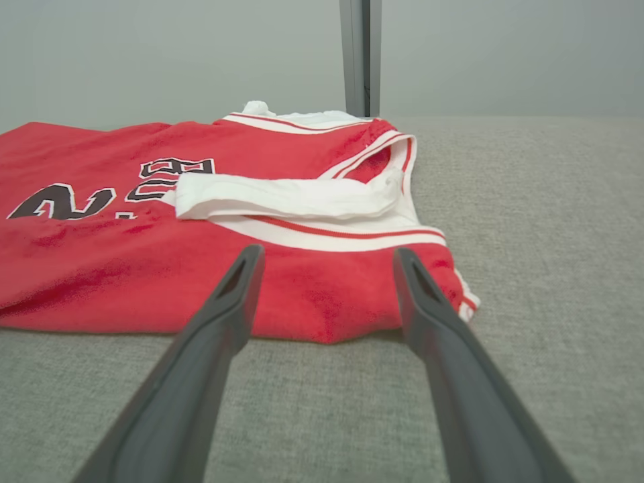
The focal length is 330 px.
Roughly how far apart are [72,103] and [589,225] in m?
0.966

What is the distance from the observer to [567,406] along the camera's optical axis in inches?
4.34

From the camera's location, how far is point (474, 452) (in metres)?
0.054

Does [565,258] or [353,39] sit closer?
[565,258]

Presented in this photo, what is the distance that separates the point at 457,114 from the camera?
0.579 metres

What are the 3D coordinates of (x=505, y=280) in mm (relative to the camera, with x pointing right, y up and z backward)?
(87, -18, -151)

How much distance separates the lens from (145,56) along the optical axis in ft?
2.069

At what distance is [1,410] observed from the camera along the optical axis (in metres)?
0.133

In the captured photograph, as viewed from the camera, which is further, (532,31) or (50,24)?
(50,24)

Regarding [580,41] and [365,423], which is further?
[580,41]

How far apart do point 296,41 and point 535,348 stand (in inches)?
23.45

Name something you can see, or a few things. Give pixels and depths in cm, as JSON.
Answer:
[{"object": "garment", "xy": [105, 269], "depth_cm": 16.0}]

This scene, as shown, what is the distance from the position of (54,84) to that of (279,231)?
86.6cm

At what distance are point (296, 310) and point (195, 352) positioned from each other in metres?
0.071

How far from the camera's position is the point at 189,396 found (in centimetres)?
6.4

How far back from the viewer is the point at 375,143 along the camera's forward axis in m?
0.237

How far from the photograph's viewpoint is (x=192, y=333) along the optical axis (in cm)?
7.5

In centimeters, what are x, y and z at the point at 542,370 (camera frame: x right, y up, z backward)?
(8.3, -4.9, -12.0)
